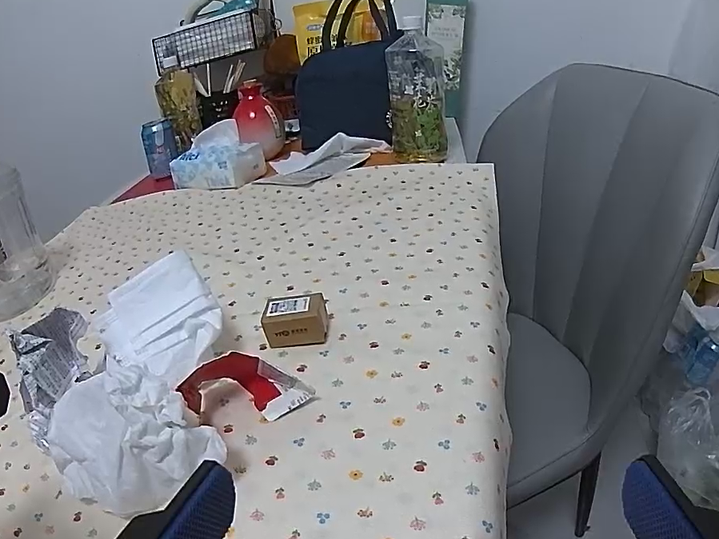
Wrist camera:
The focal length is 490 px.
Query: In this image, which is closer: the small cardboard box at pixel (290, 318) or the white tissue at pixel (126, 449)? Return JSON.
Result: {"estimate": "white tissue"}
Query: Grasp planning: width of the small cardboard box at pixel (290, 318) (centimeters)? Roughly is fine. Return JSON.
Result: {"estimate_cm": 5}
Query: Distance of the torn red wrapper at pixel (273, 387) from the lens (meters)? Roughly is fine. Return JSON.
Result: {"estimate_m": 0.33}
